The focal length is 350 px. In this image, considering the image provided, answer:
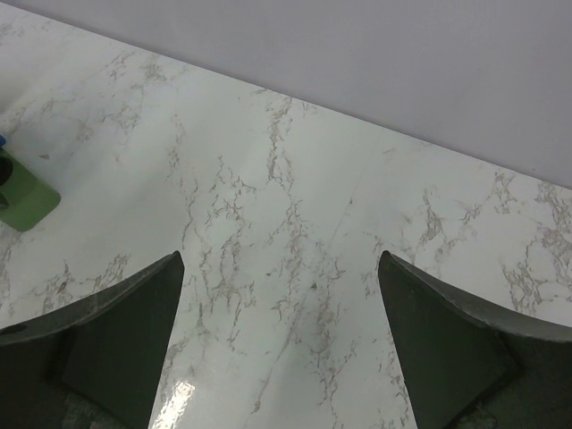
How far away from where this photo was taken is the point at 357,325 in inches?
10.19

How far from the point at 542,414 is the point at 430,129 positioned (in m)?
0.299

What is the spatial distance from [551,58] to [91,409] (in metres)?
0.302

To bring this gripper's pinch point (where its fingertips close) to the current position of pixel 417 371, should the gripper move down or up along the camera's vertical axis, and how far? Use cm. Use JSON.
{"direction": "down", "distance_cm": 2.8}

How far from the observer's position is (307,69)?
33.0 centimetres

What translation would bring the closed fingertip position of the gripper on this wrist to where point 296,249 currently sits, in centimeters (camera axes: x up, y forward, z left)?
(-0.8, 13.9, -1.1)

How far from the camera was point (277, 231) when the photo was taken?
297 millimetres

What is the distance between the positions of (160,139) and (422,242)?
265mm

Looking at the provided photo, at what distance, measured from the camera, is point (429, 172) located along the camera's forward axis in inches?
12.45

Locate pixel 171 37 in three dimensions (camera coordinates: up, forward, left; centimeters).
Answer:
(19.6, 38.2, 12.5)

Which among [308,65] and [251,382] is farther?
[308,65]

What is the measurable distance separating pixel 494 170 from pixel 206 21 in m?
0.305

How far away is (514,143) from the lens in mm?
292

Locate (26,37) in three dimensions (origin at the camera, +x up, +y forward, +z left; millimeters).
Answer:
(225, 436, 326)

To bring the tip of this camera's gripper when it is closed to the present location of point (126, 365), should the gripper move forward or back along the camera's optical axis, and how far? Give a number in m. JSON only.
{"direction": "back", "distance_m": 0.051}

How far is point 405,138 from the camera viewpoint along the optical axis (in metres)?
0.334

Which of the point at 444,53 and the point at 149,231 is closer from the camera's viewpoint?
the point at 444,53

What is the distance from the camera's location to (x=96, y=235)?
11.95 inches

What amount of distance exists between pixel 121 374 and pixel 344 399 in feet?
0.606

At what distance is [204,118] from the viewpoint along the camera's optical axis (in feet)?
1.178

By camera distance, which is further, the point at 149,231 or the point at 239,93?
the point at 239,93

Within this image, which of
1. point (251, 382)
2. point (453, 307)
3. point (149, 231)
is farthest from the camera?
point (149, 231)

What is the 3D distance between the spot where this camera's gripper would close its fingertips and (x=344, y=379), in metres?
0.139

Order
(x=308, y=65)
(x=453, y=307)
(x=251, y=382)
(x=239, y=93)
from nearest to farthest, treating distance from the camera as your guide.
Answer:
(x=453, y=307) → (x=251, y=382) → (x=308, y=65) → (x=239, y=93)

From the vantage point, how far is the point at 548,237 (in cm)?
28.3

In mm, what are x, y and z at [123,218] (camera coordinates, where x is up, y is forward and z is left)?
(-3, 310, 143)

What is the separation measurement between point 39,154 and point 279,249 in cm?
26.5
